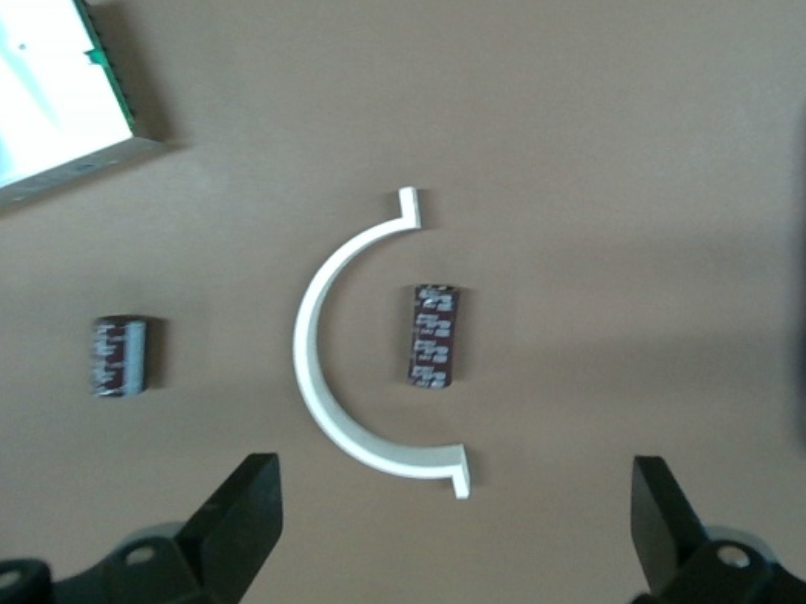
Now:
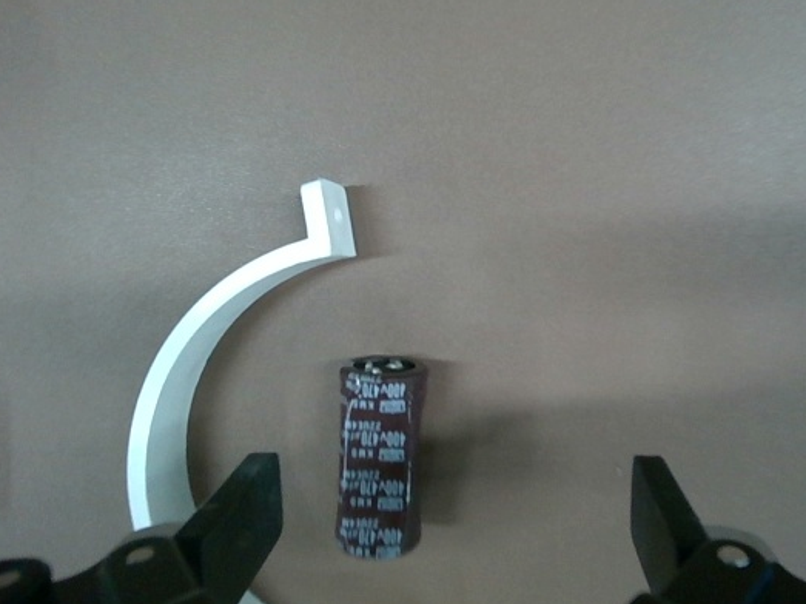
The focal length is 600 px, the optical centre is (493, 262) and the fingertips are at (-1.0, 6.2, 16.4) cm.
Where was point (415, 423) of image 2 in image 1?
[455, 317]
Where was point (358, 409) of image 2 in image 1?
[426, 307]
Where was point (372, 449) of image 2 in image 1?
[432, 329]
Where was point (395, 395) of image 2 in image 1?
[446, 301]
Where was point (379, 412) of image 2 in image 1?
[437, 310]
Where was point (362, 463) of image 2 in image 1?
[426, 336]
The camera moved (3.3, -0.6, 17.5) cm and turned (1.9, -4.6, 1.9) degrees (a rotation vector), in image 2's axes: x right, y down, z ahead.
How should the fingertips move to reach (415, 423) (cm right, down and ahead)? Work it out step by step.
Same point in image 1: (455, 317)
Lens distortion: small
With the camera's turn undone = (455, 317) rotated by (-1.9, 4.6, -1.9) degrees = (505, 337)
Parallax in x = 505 − 415 = 90 px
Pixels from centre = 505 − 493 = 12 px
Depth = (focal length × move right − pixels from centre × move ahead) / parallax = (600 × 3.3 − 12 × 17.5) / 90 = (1980 − 210) / 90 = 1770 / 90 = 19.7 cm
Right of the camera = (x − centre x) × depth / focal length = (415 − 493) × 19.7 / 600 = -2.6 cm
Down from the camera = (y − centre y) × depth / focal length = (423 − 262) × 19.7 / 600 = 5.3 cm
Offset = (right, down, depth) − fingertips = (-2.6, 5.3, 19.7) − (-1.0, 6.2, 16.4) = (-1.6, -0.9, 3.3) cm
Between the fingers? no
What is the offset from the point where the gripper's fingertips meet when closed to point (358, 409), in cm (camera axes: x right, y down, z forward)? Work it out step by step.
Same point in image 1: (426, 307)
Lens distortion: small
With the camera's turn undone = (426, 307) rotated by (-1.9, 4.6, -1.9) degrees = (476, 328)
Parallax in x = 476 − 358 = 118 px
Pixels from centre = 476 − 493 = -17 px
Depth = (focal length × move right − pixels from centre × move ahead) / parallax = (600 × 3.3 − (-17) × 17.5) / 118 = (1980 − (-297.5)) / 118 = 2277.5 / 118 = 19.3 cm
Right of the camera = (x − centre x) × depth / focal length = (358 − 493) × 19.3 / 600 = -4.3 cm
Down from the camera = (y − centre y) × depth / focal length = (409 − 262) × 19.3 / 600 = 4.7 cm
Offset = (right, down, depth) − fingertips = (-4.3, 4.7, 19.3) − (-1.0, 6.2, 16.4) = (-3.3, -1.5, 2.9) cm
Between the fingers? no
